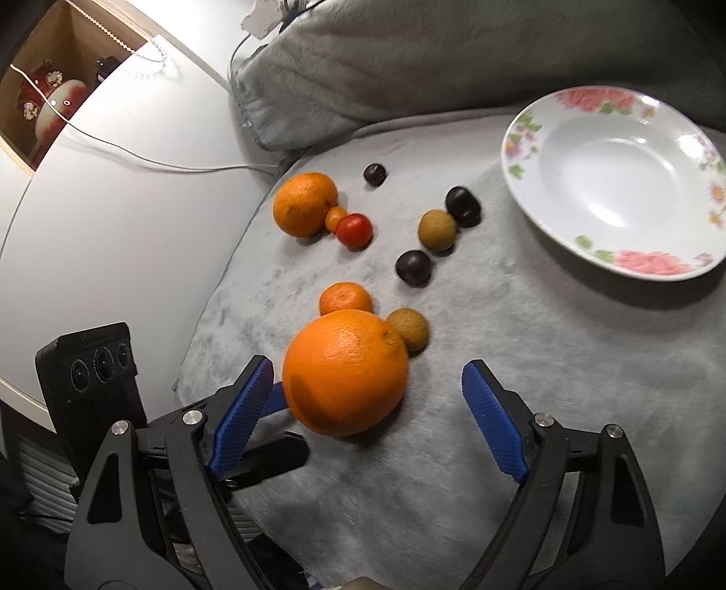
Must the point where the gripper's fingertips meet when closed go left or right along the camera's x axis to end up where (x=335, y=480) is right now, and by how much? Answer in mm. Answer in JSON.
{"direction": "left", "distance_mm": 19}

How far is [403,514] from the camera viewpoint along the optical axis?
0.11 meters

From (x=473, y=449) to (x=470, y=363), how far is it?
0.05 m

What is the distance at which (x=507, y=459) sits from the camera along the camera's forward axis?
0.206 ft

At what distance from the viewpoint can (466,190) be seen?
0.17 m

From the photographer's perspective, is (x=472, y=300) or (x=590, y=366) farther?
(x=472, y=300)

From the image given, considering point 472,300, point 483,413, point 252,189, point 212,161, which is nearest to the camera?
point 483,413

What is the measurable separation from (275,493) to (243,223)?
403 millimetres

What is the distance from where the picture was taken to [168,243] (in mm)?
343

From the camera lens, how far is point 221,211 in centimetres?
40.0

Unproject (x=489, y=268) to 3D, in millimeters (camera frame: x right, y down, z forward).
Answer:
(77, -11, 161)

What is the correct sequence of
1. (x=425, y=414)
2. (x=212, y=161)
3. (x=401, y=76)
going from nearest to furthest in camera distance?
(x=425, y=414) < (x=401, y=76) < (x=212, y=161)

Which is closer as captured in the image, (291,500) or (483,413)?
(483,413)

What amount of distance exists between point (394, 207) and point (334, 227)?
0.06 m

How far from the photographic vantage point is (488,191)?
186 mm

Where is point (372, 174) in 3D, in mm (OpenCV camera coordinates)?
(8, -112, 263)

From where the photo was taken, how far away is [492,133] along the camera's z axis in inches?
8.29

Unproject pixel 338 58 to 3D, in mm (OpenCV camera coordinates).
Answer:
(-29, -253, 232)

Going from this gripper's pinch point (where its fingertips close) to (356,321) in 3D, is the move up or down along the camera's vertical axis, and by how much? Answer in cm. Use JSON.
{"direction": "up", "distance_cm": 1.9}

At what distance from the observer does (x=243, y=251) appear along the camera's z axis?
0.39m

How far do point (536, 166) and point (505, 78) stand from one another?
117 mm

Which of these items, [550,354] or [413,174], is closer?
[550,354]

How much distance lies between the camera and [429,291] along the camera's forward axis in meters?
0.18

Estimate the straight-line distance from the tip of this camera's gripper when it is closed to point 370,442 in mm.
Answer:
58

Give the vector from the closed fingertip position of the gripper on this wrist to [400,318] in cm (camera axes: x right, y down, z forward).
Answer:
(2.0, -1.8, 3.2)

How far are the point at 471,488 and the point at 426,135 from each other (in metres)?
0.31

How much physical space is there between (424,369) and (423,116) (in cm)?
28.0
